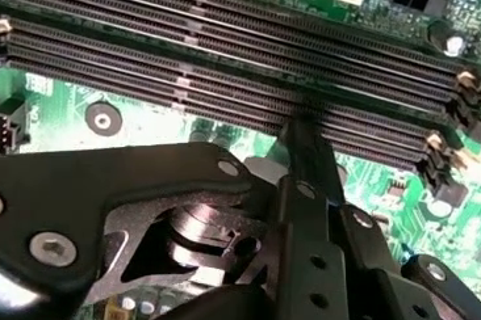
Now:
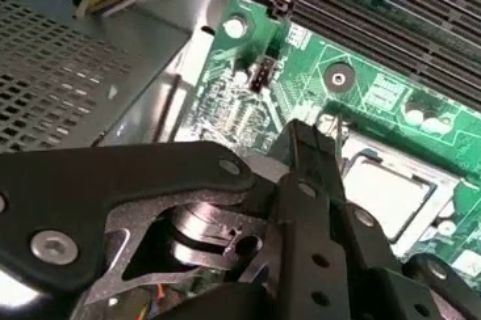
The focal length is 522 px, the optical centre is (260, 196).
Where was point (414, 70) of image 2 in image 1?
[175, 98]
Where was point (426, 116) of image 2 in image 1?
hidden
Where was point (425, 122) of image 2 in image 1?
hidden
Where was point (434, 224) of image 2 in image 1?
hidden
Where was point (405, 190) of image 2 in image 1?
hidden
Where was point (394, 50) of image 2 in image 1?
[143, 80]
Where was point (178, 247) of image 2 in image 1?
moved
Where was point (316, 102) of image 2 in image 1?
hidden
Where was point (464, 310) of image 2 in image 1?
on the gripper
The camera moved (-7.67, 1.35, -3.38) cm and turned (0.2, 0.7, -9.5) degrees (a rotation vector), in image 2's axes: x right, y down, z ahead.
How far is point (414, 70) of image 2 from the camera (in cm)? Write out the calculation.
Same point in image 1: (175, 98)
Lens distortion: small
With the camera's turn undone = (175, 98) rotated by (-0.2, -0.7, 9.5) degrees = (186, 86)
Shift in x = 186 - 414 = -228 px
Pixels from centre = 186 - 260 = -74 px
Depth = (focal length * move right - pixels from centre * move ahead) / shift = (522 * (-7.67) - (-74) * (-3.38)) / (-228) = (-4003.74 - 250.12) / (-228) = -4253.86 / (-228) = 18.7 cm
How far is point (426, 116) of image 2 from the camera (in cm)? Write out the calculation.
Same point in image 1: hidden, so can't triangulate
Depth by eye: about 19.6 cm
